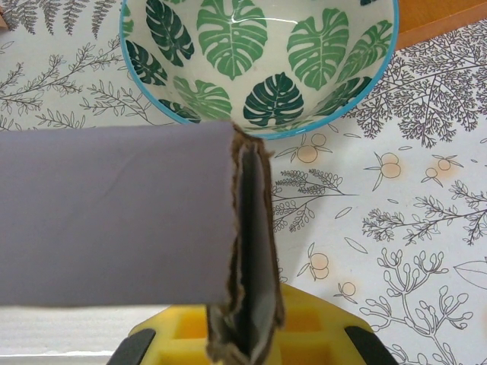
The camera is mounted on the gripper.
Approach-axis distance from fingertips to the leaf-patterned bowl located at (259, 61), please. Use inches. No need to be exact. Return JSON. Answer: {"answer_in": 5}
